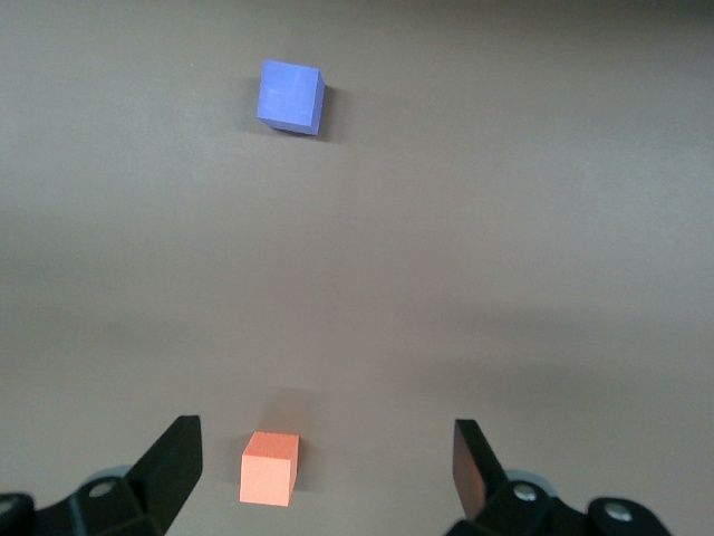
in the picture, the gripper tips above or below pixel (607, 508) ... above
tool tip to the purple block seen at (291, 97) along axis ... 0.320 m
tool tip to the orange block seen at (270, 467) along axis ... 0.338 m
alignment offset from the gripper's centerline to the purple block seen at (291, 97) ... left by 0.059 m / up by 0.207 m
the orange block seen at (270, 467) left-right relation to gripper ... left
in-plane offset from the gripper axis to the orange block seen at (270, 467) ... left by 0.095 m / down by 0.222 m
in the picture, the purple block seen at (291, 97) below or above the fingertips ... above
